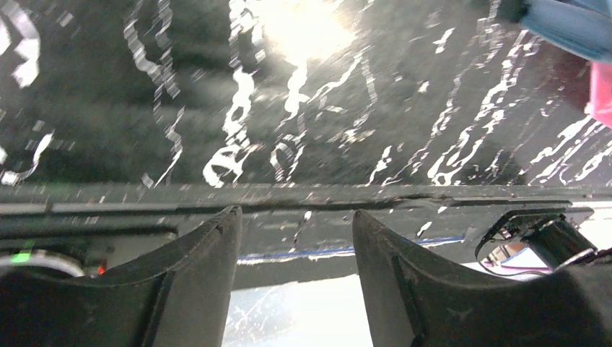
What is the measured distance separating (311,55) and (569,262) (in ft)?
1.517

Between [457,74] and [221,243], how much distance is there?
208 mm

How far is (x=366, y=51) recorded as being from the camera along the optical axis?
194mm

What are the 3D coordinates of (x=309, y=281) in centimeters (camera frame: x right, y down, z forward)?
(1.1, 12.7, 37.8)

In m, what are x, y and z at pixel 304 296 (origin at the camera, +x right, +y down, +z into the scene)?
(0.005, 0.154, 0.402)

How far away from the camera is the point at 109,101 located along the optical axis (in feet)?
0.557

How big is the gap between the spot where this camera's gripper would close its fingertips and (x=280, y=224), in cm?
14.8

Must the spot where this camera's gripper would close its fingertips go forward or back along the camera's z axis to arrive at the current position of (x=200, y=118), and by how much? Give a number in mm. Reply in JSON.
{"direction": "forward", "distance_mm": 44}

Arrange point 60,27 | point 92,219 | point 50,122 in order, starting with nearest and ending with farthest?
1. point 60,27
2. point 50,122
3. point 92,219

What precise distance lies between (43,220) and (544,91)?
41.3 centimetres

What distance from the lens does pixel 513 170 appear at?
0.344 meters

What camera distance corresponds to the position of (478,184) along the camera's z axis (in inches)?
13.49

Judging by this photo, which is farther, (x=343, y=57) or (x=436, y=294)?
(x=343, y=57)

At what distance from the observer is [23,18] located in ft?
0.446

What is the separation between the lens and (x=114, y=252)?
251 mm

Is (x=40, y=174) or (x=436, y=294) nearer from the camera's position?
(x=436, y=294)

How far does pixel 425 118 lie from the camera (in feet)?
0.817

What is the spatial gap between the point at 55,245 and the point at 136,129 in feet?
0.365

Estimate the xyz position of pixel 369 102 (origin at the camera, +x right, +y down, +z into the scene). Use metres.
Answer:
(0.049, -0.053, 0.222)

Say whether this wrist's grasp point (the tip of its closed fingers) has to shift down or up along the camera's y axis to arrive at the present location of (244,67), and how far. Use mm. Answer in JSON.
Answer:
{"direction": "up", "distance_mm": 80}

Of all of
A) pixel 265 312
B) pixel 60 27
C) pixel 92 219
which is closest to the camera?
pixel 60 27

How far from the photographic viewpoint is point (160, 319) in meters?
0.066

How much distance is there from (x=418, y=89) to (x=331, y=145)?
75 mm

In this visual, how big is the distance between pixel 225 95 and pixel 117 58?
0.058m

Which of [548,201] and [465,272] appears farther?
[548,201]

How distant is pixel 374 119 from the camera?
0.235 meters

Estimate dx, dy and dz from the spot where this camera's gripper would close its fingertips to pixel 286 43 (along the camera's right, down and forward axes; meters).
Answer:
(-0.005, -0.093, 0.027)
